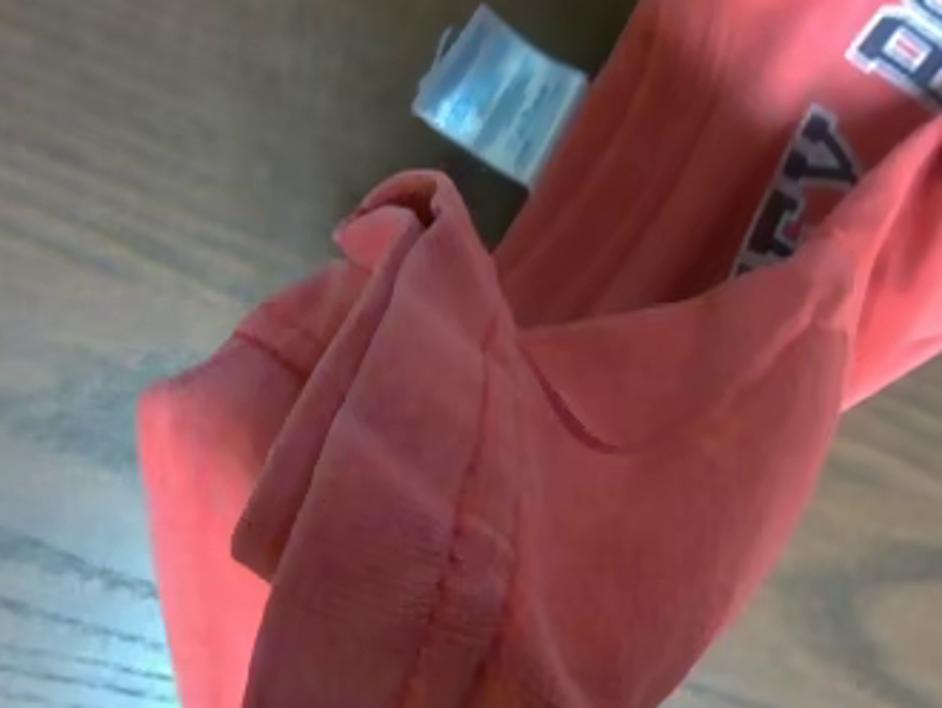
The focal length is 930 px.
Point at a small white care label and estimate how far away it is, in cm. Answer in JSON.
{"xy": [498, 92], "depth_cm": 24.4}
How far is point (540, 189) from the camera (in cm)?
24.8
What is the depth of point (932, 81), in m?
0.258
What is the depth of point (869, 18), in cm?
25.0
